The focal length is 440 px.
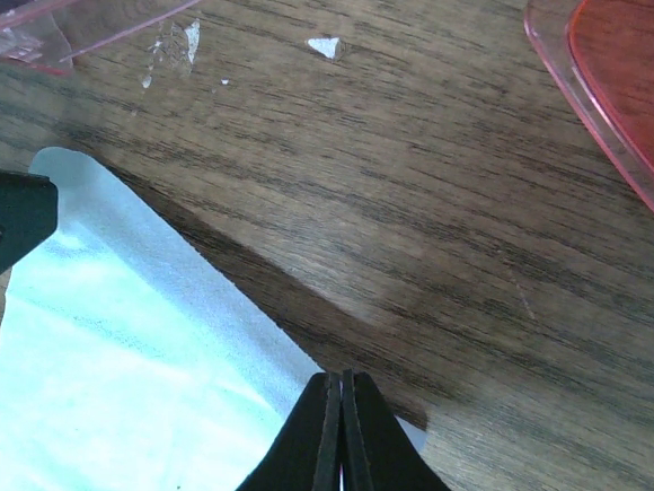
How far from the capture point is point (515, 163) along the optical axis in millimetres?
102

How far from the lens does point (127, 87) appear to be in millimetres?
123

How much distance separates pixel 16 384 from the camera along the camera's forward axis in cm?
14.5

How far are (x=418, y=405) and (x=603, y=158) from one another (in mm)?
75

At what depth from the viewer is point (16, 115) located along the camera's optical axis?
0.435ft

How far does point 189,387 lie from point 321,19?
0.107 metres

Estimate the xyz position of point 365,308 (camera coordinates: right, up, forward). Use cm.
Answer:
(1.0, -1.6, 11.5)

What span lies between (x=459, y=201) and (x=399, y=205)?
14mm

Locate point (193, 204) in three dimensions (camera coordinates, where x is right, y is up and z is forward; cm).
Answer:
(-3.7, 1.1, 12.3)

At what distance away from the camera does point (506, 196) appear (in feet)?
0.339

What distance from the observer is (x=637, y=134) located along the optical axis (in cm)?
9.5

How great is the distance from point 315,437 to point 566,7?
10.3cm

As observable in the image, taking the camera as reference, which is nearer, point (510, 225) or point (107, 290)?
point (510, 225)

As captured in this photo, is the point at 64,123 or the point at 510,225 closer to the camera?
the point at 510,225

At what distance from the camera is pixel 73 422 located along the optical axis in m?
0.141

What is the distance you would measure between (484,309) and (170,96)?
0.329ft

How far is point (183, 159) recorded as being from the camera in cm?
12.2

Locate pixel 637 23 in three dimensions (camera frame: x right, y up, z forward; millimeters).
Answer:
(67, 48, 93)

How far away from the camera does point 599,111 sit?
0.314 feet

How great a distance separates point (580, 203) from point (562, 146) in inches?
0.55
